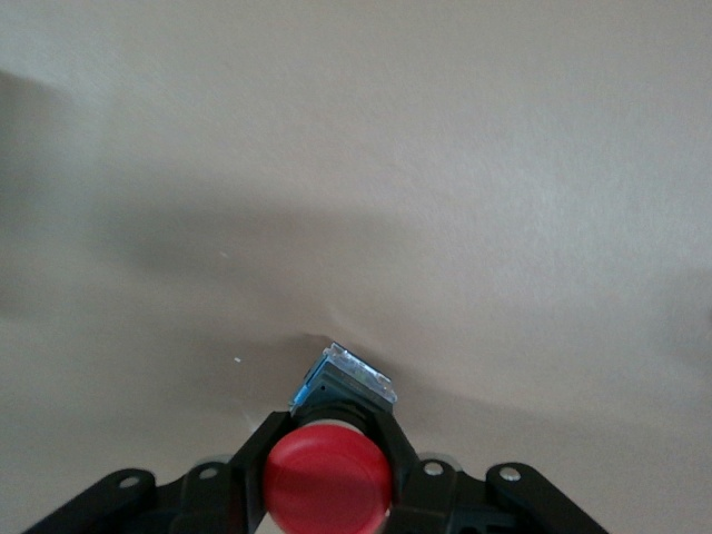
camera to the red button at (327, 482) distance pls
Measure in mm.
The red button at (327, 482) sits about 130 mm away.
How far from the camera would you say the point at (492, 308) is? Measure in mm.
The depth is 205 mm.
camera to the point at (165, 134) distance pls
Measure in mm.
It's roughly 193 mm from the lens.
